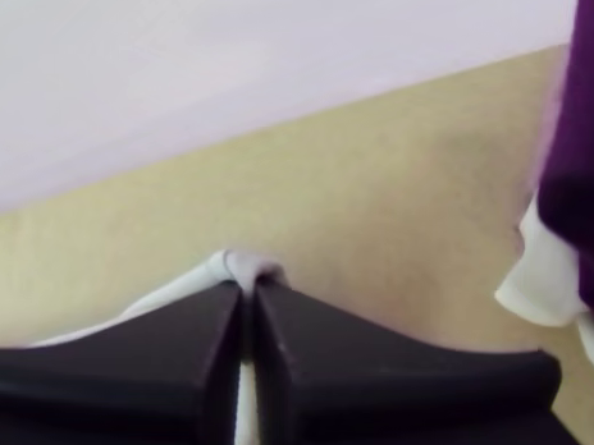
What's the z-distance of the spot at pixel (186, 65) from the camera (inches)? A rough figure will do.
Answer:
About 12 inches.
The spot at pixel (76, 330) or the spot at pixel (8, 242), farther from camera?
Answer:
The spot at pixel (8, 242) is the farther one.
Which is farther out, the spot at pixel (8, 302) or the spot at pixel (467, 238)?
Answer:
The more distant is the spot at pixel (8, 302).
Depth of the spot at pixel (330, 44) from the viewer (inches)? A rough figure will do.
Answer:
Looks like 11 inches.
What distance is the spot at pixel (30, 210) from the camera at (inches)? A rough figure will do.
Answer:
11 inches, roughly.
